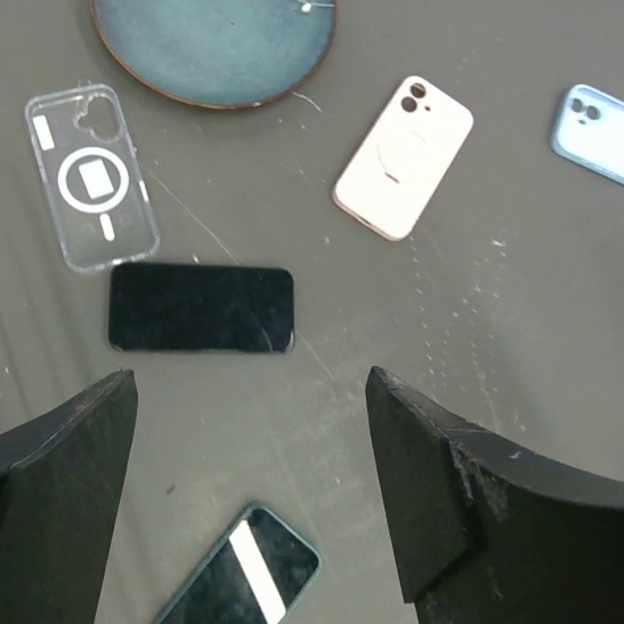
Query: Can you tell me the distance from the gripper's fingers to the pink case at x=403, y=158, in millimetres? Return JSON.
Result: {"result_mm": 372}
